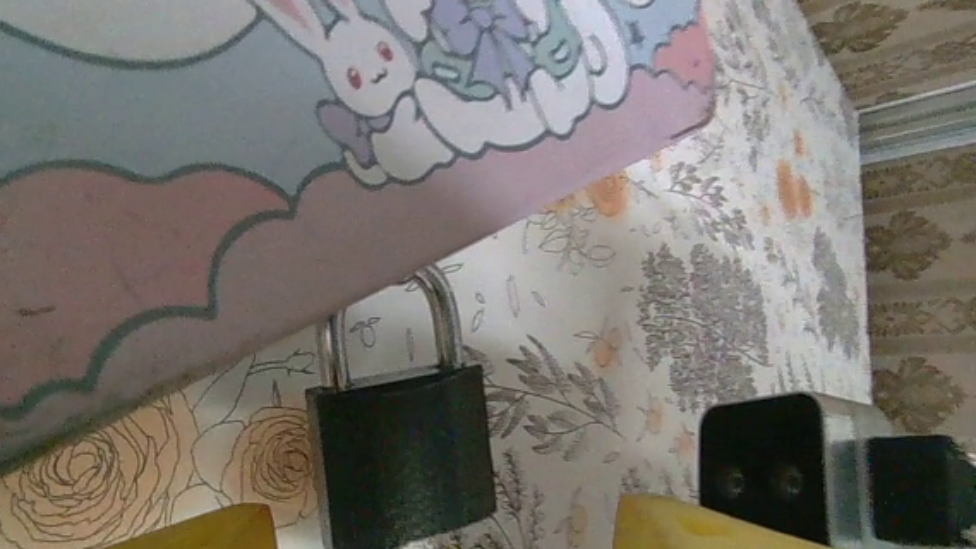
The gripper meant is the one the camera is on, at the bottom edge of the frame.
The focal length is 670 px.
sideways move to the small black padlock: left 0.7 cm
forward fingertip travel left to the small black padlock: 1.7 cm
